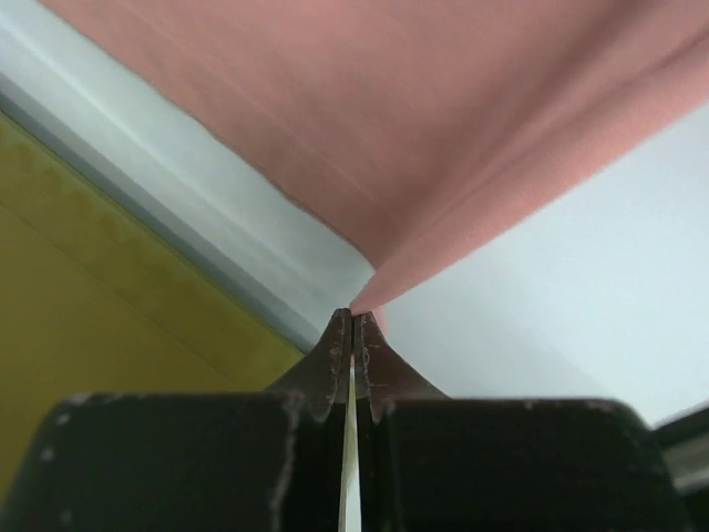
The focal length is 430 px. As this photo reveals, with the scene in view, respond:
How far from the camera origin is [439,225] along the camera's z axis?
18.8 centimetres

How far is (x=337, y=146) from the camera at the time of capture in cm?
19.6

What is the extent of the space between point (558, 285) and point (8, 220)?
0.781 feet

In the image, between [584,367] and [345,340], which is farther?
[584,367]

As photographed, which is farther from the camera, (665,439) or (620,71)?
(665,439)

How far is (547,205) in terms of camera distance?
0.182m

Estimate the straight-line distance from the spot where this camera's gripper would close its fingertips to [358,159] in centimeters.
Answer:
8.2

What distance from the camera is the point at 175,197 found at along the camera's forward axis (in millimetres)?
233

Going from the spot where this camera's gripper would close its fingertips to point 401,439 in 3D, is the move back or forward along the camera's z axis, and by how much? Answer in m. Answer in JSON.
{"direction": "back", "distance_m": 0.118}

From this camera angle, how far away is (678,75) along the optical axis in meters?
0.141

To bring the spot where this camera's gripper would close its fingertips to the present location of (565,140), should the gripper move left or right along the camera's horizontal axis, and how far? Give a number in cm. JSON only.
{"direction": "right", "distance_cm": 8.1}

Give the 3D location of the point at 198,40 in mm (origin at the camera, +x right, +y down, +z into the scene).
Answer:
(-69, -101, 189)

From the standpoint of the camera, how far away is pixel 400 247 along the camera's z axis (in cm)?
20.3

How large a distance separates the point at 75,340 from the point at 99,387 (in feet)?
0.068

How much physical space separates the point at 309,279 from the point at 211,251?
2.36 inches

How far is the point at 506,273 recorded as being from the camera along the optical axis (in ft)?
0.663

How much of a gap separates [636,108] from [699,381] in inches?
5.45

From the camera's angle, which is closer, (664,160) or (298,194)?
(664,160)

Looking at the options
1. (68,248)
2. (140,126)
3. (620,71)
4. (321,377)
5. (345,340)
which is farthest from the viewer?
(140,126)

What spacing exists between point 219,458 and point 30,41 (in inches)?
10.60

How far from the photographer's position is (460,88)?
0.556 ft

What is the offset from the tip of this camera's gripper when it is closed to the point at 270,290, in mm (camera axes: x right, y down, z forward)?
(-47, -5, 96)

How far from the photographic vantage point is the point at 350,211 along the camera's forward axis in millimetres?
209

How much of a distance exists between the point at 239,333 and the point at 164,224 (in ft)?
0.276

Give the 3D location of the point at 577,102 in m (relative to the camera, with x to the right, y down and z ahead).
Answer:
(0.081, -0.061, 0.154)

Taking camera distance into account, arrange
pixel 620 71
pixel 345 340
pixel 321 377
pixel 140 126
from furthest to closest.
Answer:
pixel 140 126, pixel 620 71, pixel 345 340, pixel 321 377

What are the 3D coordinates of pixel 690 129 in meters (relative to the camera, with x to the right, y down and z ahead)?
(0.124, -0.051, 0.155)
